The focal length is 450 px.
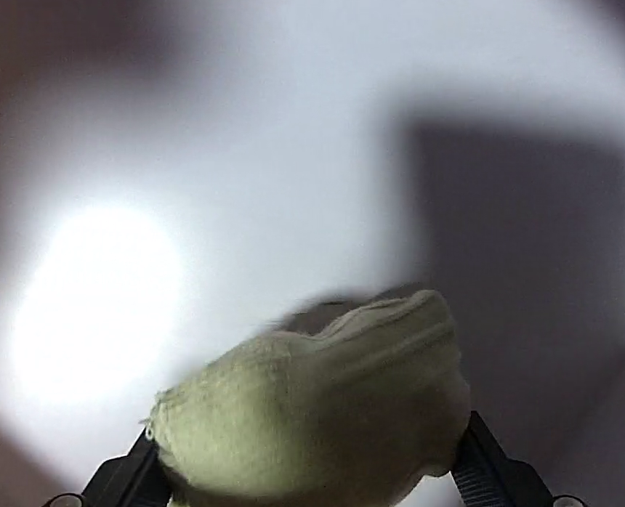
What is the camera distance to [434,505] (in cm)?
15.8

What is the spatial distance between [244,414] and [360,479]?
0.030m

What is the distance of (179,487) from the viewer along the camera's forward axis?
0.096 metres

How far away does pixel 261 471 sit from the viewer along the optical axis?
0.090 m

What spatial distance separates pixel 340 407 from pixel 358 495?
0.022 metres

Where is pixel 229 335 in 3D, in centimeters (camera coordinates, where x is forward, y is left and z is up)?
(14.8, 2.8, -2.7)

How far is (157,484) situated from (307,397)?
0.143 feet

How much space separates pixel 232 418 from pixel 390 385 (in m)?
0.037

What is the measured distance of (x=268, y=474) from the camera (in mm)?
90

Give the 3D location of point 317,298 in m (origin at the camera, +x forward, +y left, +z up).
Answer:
(0.147, -0.002, -0.015)

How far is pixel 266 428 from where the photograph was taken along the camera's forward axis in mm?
91

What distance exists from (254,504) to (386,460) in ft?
0.106

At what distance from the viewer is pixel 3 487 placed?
0.146 m

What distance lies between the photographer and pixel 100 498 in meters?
0.075

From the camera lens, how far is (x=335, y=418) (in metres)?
0.094

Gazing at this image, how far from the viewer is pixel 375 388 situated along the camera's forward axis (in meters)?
0.099

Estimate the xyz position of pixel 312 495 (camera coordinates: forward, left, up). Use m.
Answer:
(0.090, 0.000, -0.054)
